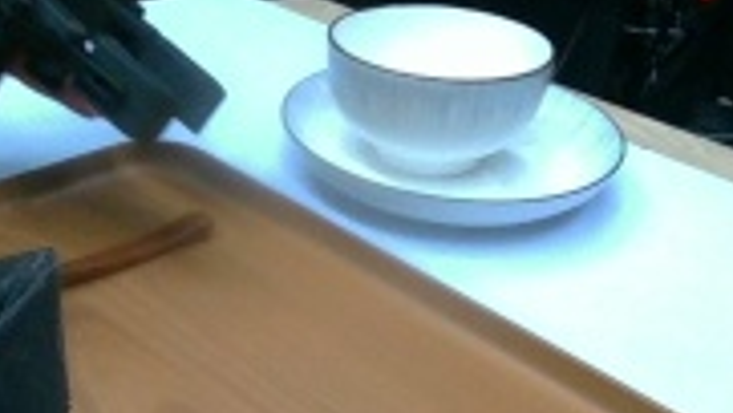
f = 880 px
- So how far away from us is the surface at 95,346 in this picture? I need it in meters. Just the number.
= 0.322
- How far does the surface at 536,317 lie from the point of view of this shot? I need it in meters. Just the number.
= 0.369
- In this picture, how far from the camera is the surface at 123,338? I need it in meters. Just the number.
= 0.328
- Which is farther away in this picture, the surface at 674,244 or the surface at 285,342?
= surface at 674,244
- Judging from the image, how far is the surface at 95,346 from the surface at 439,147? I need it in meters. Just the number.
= 0.190
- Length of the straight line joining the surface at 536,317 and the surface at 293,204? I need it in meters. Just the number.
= 0.122
